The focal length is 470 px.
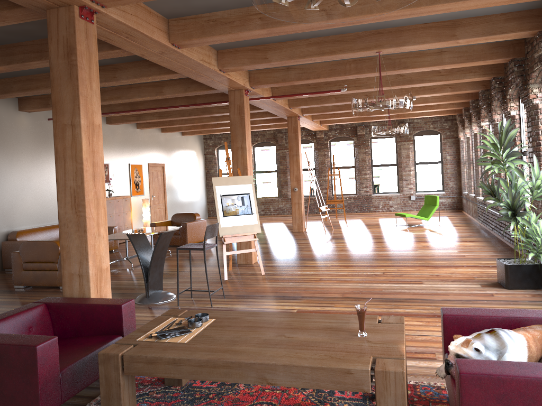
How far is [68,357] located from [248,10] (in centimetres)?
377

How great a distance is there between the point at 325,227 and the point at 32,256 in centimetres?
810

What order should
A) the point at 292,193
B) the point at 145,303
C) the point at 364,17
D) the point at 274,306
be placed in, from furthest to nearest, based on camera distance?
the point at 292,193 > the point at 145,303 > the point at 274,306 > the point at 364,17

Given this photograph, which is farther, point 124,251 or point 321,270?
point 124,251

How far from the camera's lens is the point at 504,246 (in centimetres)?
878

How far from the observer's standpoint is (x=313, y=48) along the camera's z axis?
6.39 meters

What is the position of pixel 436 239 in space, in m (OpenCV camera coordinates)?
(3.54, 1.24, 10.05)

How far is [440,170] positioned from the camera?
16232 mm

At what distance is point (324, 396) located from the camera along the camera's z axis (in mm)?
3197

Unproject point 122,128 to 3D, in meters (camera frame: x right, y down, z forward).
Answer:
(-4.14, -1.48, 13.06)

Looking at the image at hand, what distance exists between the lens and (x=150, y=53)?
5.62 metres

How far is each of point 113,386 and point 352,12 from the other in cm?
249

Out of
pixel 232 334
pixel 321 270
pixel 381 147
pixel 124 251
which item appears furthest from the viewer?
pixel 381 147

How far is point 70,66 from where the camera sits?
400 cm

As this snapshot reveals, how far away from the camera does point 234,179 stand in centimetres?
754

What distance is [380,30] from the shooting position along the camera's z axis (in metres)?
6.14

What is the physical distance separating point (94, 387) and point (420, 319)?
10.2 feet

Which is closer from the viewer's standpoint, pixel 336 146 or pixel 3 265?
pixel 3 265

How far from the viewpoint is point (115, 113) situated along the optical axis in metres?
9.86

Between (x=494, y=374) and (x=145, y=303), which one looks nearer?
(x=494, y=374)

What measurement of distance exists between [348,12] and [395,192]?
1485 centimetres

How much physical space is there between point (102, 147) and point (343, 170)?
13548 mm

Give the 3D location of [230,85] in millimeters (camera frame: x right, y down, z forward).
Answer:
(-673, -1598, 7797)
